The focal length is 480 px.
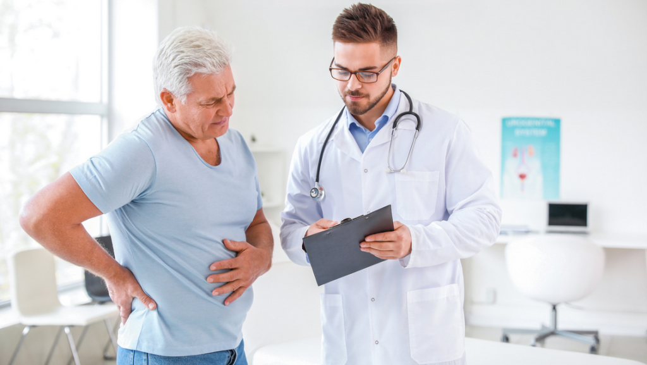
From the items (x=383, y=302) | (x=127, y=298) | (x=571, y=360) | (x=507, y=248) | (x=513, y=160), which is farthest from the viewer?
(x=513, y=160)

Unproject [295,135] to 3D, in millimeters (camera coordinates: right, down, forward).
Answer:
(-257, -433, 4414)

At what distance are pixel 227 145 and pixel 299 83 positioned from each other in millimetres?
2998

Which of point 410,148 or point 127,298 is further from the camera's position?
point 410,148

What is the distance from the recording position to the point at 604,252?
3533 millimetres

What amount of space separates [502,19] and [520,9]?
0.15 meters

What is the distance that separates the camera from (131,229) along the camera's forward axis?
114cm

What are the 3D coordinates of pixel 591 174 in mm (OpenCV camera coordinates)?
(2179, -67, 3934)

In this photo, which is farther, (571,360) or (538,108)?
(538,108)

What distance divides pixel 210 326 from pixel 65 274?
2.63 meters

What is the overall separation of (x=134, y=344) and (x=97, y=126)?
9.19ft

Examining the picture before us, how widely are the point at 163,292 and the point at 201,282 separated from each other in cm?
9

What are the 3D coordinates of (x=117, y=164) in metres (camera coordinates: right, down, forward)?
(-0.45, -0.04, 1.05)

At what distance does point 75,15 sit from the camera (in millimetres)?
3348

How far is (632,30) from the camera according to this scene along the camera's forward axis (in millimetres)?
3715

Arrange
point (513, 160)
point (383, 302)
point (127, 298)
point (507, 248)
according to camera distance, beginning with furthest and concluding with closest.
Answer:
point (513, 160), point (507, 248), point (383, 302), point (127, 298)

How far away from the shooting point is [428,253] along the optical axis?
4.17ft

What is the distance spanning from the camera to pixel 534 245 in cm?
324

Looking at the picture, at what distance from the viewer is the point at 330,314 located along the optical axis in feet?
4.78

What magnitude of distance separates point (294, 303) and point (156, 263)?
4.73ft

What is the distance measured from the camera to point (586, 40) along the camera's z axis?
376 cm

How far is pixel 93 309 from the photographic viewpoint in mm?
2842
